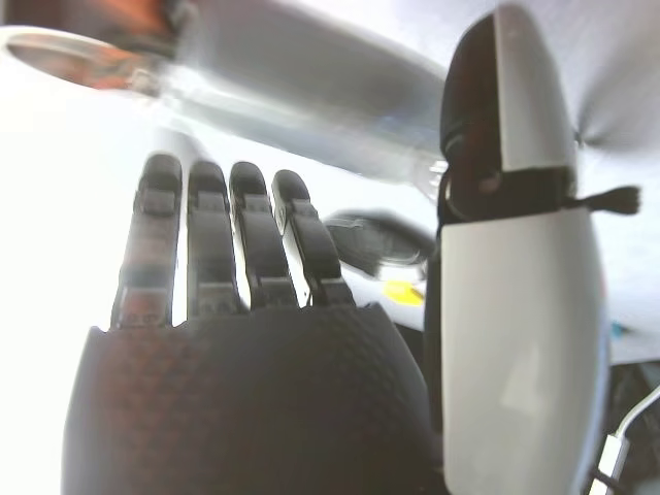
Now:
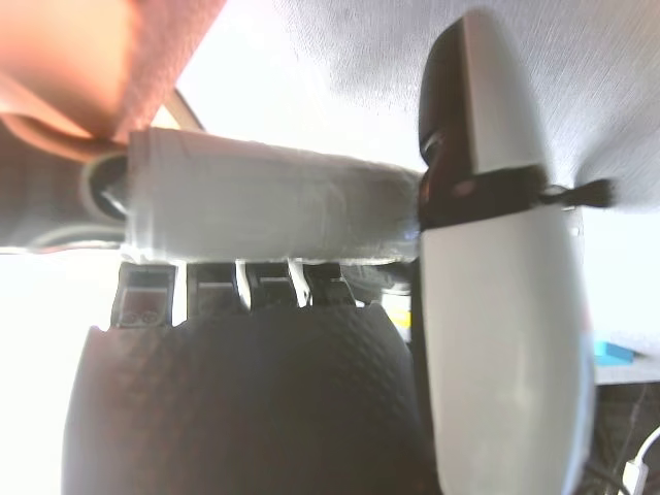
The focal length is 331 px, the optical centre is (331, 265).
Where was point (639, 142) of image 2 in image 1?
[638, 79]
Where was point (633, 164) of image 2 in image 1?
[631, 104]
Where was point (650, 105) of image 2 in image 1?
[649, 38]
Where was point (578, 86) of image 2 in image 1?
[583, 17]
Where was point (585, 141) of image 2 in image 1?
[587, 79]
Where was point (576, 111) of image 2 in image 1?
[581, 46]
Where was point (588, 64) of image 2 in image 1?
out of view
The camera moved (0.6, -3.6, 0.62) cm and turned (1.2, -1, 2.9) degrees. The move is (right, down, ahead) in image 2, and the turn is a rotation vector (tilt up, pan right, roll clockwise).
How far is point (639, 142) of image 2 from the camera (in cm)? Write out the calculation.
Match in image 1: (638, 79)
Lens distortion: too large to triangulate
Depth by eye ~ 13.0 cm
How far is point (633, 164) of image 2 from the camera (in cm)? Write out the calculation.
Match in image 1: (631, 104)
Lens distortion: too large to triangulate
Depth by eye ~ 14.0 cm
